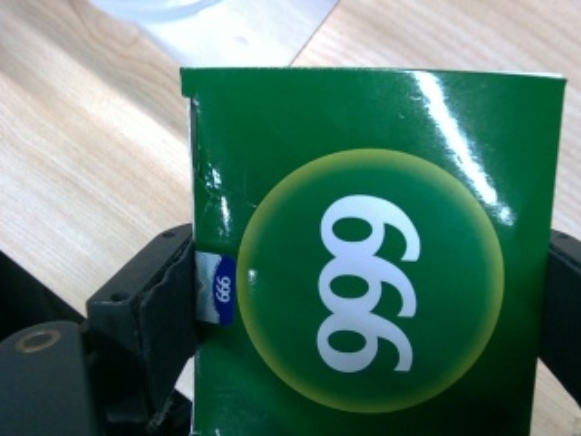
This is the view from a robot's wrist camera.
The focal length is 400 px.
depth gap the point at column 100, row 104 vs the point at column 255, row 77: 13.9 cm
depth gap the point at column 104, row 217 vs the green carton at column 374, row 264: 13.8 cm
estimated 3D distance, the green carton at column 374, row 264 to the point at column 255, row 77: 4.3 cm
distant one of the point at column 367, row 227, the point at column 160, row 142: the point at column 160, row 142
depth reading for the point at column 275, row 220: 7.9 cm
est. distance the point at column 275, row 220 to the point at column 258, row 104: 2.3 cm
